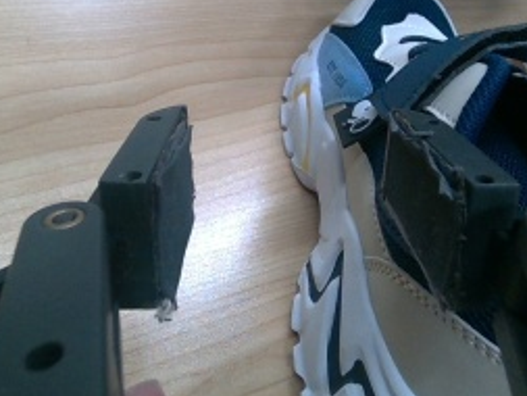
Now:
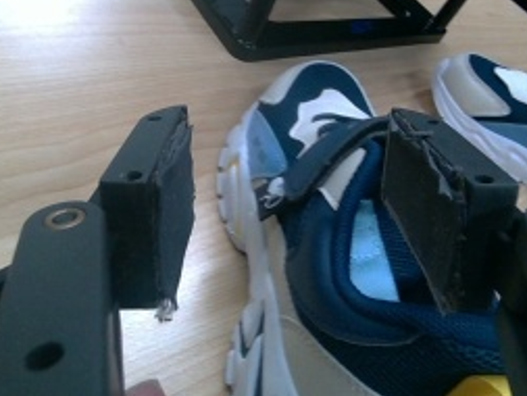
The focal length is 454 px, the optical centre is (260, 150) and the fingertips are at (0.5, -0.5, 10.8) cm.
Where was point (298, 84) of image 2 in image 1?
[379, 6]
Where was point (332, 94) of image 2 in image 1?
[417, 19]
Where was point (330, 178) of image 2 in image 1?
[439, 95]
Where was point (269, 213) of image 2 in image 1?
[354, 140]
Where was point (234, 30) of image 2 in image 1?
out of view
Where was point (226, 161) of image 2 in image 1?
[291, 91]
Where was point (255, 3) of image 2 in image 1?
out of view
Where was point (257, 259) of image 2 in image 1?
[331, 194]
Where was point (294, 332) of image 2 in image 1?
[385, 275]
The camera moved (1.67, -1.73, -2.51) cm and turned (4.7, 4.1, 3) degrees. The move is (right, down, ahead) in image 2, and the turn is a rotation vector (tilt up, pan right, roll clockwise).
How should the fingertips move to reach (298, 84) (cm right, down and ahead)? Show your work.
Same point in image 1: (379, 6)
Lens distortion: small
With the camera's turn undone = (379, 6) rotated by (-4.7, -4.1, -3) degrees = (336, 43)
Shift in y = 43 - 84 = -41 px
Pixels from centre = 43 - 150 = -107 px
Depth = (focal length * move down - pixels from centre * move ahead) / shift = (454 * (-1.73) - (-107) * (-2.51)) / (-41) = (-785.42 - 268.57) / (-41) = -1053.99 / (-41) = 25.7 cm
Right of the camera = (x - centre x) * depth / focal length = (298 - 260) * 25.7 / 454 = 2.2 cm
Down from the camera = (y - centre y) * depth / focal length = (84 - 150) * 25.7 / 454 = -3.7 cm
Offset = (right, down, depth) - fingertips = (2.2, -3.7, 25.7) - (0.5, -0.5, 10.8) = (1.7, -3.2, 14.9) cm
Is that point where the fingertips would close? no
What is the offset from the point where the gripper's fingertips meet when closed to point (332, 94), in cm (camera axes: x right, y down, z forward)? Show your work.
Same point in image 1: (417, 19)
Lens distortion: small
With the camera's turn undone = (417, 19) rotated by (-4.7, -4.1, -3) degrees = (373, 54)
Shift in x = 373 - 332 = 41 px
Pixels from centre = 373 - 260 = 113 px
Depth = (focal length * move right - pixels from centre * move ahead) / shift = (454 * 1.67 - 113 * (-2.51)) / 41 = (758.18 - (-283.63)) / 41 = 1041.81 / 41 = 25.4 cm
Right of the camera = (x - centre x) * depth / focal length = (332 - 260) * 25.4 / 454 = 4.0 cm
Down from the camera = (y - centre y) * depth / focal length = (94 - 150) * 25.4 / 454 = -3.1 cm
Offset = (right, down, depth) - fingertips = (4.0, -3.1, 25.4) - (0.5, -0.5, 10.8) = (3.5, -2.6, 14.6) cm
Is that point where the fingertips would close? no
